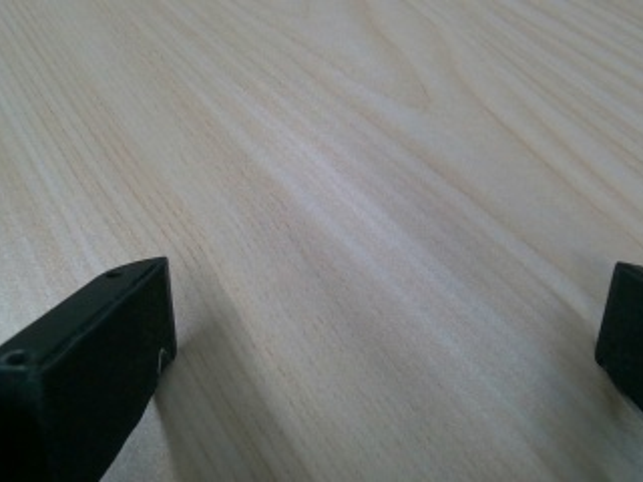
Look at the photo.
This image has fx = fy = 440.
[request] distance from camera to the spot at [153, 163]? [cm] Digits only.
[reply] 12.3
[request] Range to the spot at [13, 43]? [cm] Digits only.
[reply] 14.9
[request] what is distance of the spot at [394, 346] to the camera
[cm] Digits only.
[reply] 9.7
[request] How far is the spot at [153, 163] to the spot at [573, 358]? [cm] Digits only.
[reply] 11.7
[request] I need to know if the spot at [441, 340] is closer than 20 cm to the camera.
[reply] Yes.
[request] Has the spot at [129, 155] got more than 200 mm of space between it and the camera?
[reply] No.
